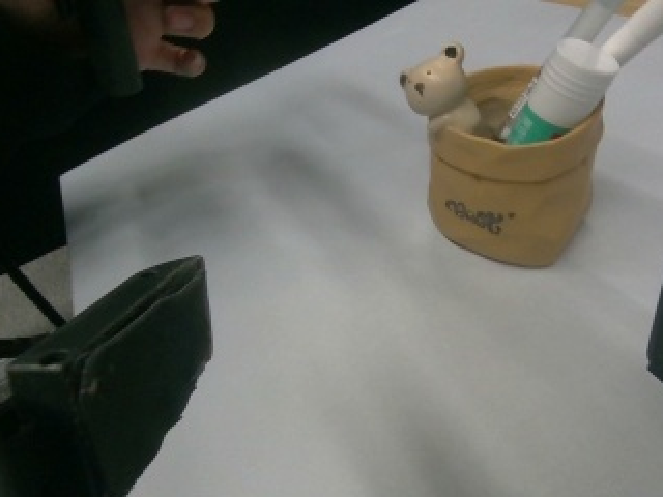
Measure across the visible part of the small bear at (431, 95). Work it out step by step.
Physical span ≈ 2.6 cm
Edges: (409, 101), (467, 86)
Apparent span = √((467 − 409)² + (101 − 86)²) = 60 px
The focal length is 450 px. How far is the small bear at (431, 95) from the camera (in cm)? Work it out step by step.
Depth = focal length × physical span / apparent span = 450 × 2.6 / 60 = 19.5 cm
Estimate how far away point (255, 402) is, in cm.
21.6
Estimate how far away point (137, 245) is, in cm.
33.1
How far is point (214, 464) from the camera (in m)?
0.199
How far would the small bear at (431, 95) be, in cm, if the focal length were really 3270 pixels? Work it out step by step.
Depth = focal length × physical span / apparent span = 3270 × 2.6 / 60 = 141.7 cm
